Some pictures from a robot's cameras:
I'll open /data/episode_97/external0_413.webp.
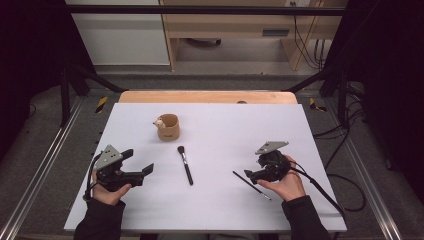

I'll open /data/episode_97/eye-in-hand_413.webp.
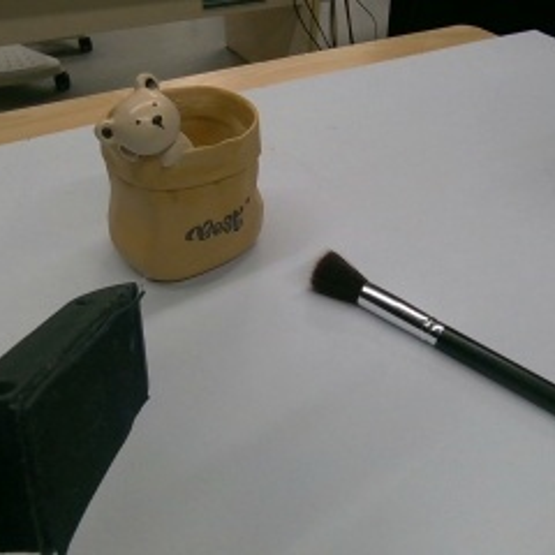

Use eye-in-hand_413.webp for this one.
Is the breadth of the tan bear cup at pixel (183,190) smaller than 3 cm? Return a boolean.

False

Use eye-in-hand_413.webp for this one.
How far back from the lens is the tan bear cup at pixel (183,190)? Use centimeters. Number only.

23.3

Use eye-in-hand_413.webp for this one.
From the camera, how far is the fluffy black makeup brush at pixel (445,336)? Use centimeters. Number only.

24.6

